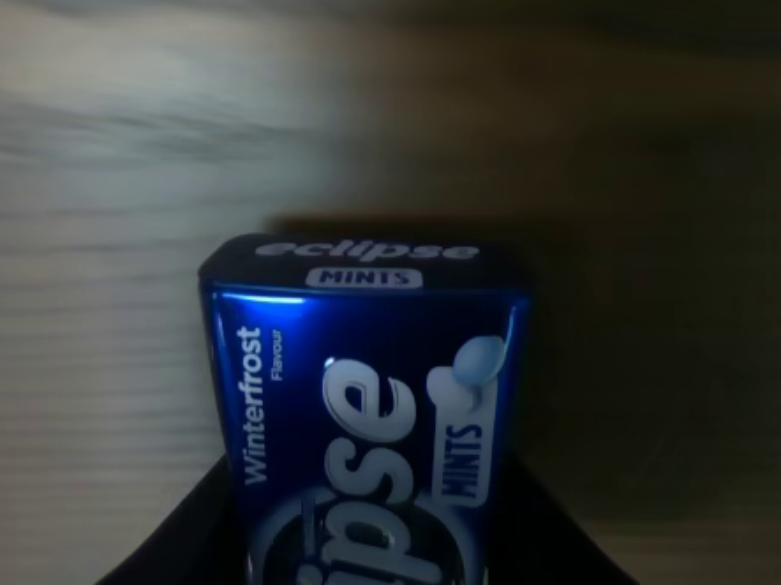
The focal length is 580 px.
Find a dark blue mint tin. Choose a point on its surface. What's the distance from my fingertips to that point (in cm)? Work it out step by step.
Where the fingertips would meet: at (384, 450), depth ≈ 9.9 cm
Dark blue mint tin: at (364, 328), depth ≈ 6.2 cm
Ahead = object depth − fingertip depth = 6.2 − 9.9 = -3.7 cm
Right of the fingertips ≈ -0.2 cm
Down from the fingertips ≈ -2.5 cm
Total distance = √(ahead² + right² + down²) = √((-3.7)² + (-0.2)² + (-2.5)²) = 4.5 cm
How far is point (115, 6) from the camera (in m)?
0.08
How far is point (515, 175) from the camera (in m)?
0.09
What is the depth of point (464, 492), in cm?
6.9
